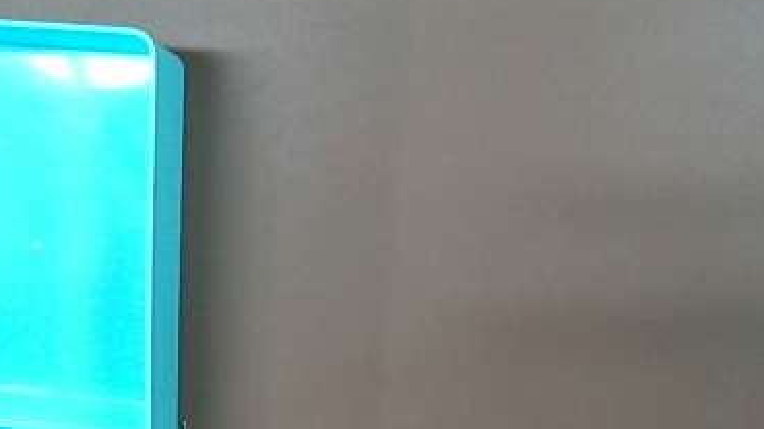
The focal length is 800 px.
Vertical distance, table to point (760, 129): 0 cm.
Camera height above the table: 60 cm.
